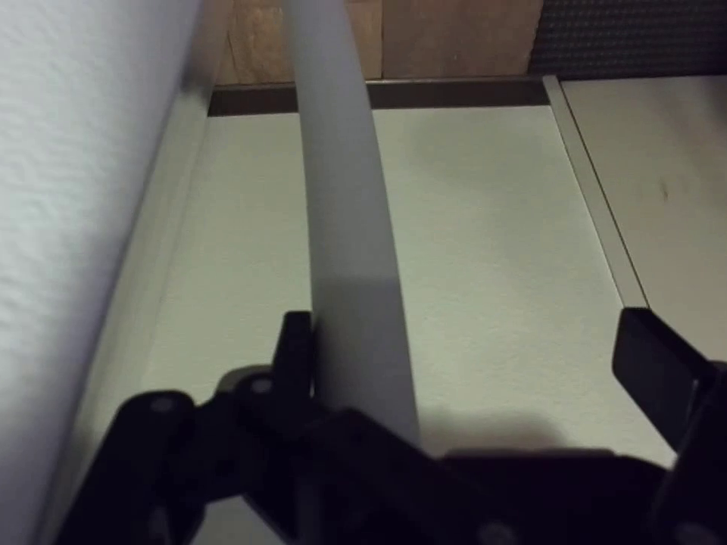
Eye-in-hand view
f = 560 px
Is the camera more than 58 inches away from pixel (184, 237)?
no
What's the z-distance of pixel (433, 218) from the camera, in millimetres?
1079
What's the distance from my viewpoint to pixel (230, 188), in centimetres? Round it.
111
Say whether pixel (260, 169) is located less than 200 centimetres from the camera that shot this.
yes
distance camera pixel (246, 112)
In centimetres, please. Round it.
126
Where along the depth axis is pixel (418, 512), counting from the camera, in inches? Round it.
3
